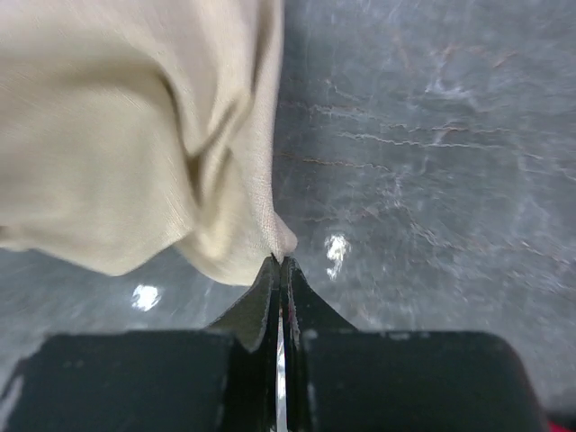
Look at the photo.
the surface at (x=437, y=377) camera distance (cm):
3.2
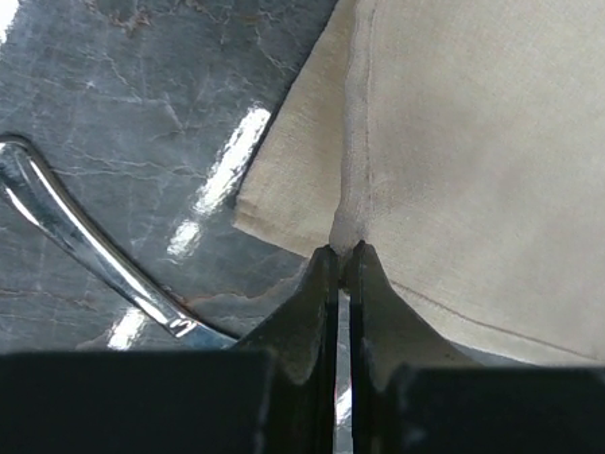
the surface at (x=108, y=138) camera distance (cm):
20.2
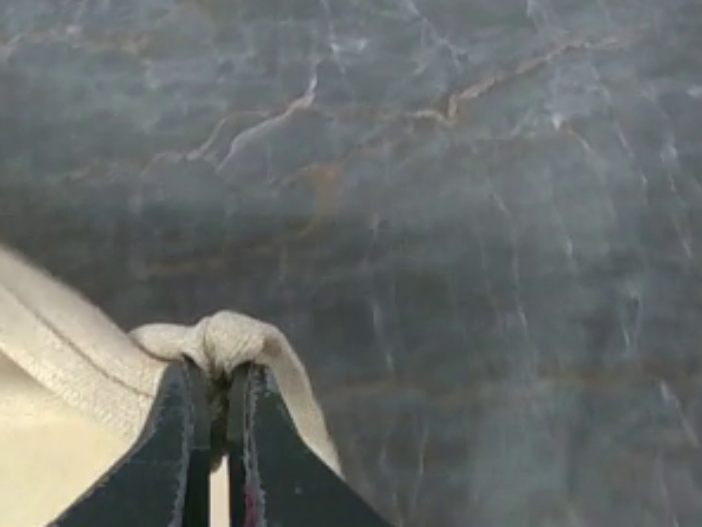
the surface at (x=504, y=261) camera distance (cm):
30.5
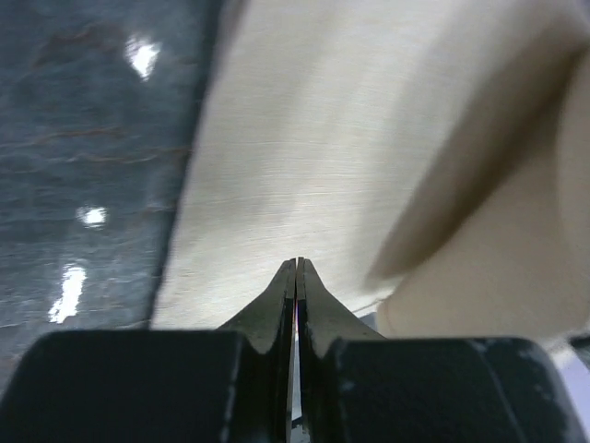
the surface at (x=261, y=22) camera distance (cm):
11.1
